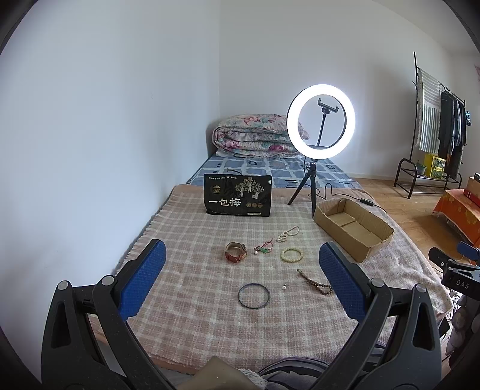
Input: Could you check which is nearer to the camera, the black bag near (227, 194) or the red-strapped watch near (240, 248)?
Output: red-strapped watch
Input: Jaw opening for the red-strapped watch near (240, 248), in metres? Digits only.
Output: 0.063
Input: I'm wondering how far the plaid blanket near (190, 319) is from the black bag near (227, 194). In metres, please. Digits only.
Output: 0.432
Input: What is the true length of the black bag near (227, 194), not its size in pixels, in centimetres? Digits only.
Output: 23.7
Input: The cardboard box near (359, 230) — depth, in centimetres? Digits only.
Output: 54.0
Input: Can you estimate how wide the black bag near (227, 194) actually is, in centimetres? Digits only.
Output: 14.4
